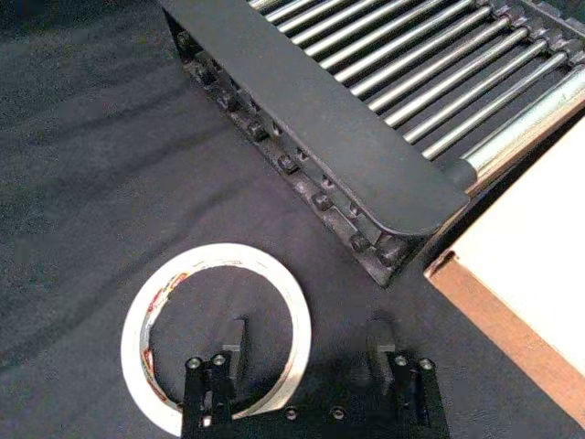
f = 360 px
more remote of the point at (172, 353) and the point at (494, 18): point at (494, 18)
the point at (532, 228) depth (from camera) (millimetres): 205
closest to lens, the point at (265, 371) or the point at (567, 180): point at (265, 371)
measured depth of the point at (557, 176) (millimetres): 219
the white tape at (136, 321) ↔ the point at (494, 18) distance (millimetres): 322
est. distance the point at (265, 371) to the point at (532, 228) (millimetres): 169
